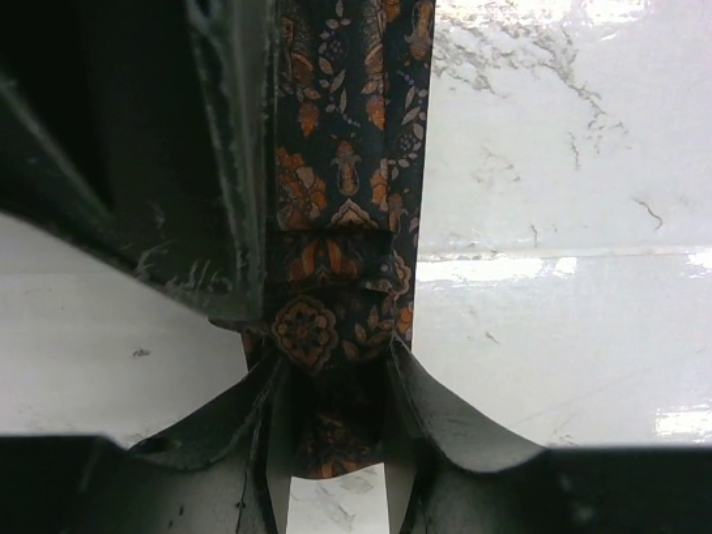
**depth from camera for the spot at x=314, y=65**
~0.128 m.

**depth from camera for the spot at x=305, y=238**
~0.138 m.

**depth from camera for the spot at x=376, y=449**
~0.139 m.

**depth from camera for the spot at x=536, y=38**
~0.142 m.

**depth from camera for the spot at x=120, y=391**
~0.162 m.

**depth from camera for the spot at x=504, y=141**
~0.149 m.

